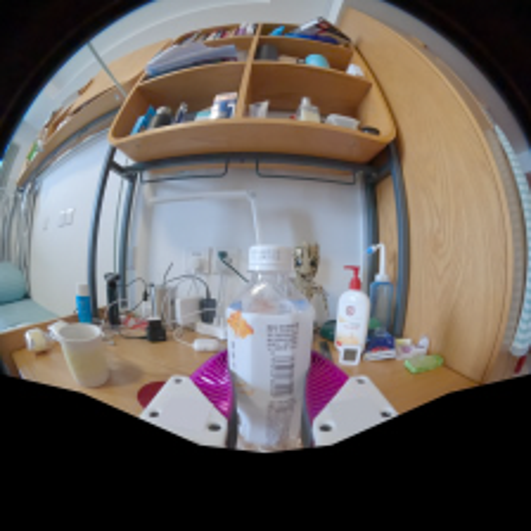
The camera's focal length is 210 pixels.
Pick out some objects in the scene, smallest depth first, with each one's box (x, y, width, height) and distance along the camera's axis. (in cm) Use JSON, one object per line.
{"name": "dark red round coaster", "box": [137, 382, 29, 26], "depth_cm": 22.1}
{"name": "green plastic packet", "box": [403, 353, 40, 22], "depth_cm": 27.9}
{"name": "white lotion pump bottle", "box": [334, 266, 36, 99], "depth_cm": 40.0}
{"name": "blue packet", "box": [130, 107, 26, 28], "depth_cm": 41.0}
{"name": "blue packet", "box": [365, 330, 31, 21], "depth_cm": 41.7}
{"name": "black power adapter", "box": [147, 318, 19, 23], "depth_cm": 42.7}
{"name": "clear blue pump bottle", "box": [367, 244, 27, 90], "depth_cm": 48.0}
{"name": "small wooden figurine", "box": [294, 242, 36, 83], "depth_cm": 49.0}
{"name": "black power adapter", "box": [199, 296, 17, 29], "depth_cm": 53.6}

